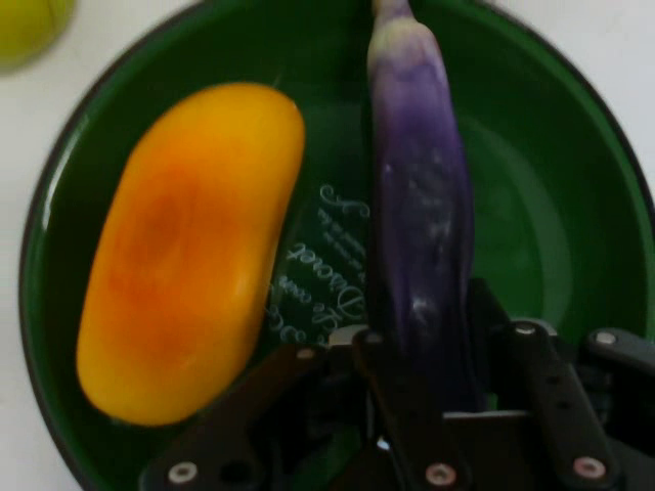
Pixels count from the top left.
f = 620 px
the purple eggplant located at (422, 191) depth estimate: 17.3 centimeters.
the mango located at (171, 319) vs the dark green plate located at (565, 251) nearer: The mango.
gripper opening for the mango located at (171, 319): 5.7 centimeters.
